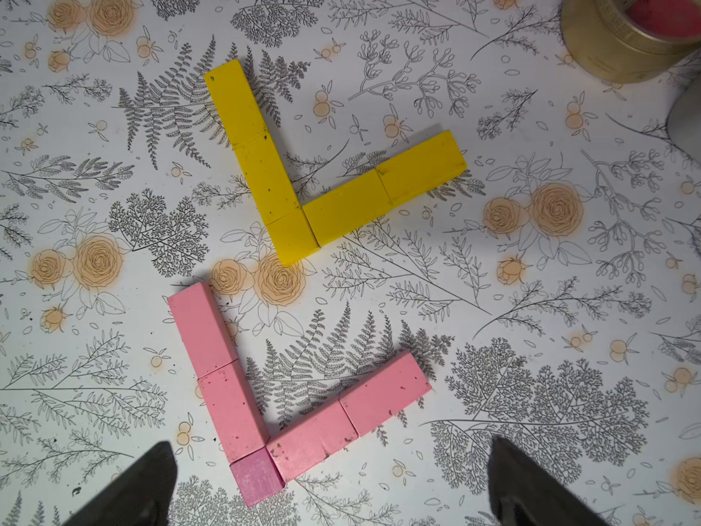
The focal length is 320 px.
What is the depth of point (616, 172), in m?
0.243
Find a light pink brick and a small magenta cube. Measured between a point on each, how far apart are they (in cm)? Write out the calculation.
Light pink brick: at (313, 438), depth ≈ 22.7 cm
Small magenta cube: at (256, 476), depth ≈ 22.7 cm
Difference in the image plane ≈ 4.8 cm
Depth difference = 22.7 - 22.7 = 0.0 cm
Distance = √(difference in the image plane² + depth difference²) = √(4.8² + 0.0²) = 4.8 cm
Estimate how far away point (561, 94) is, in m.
0.248
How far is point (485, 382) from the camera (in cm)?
23.8
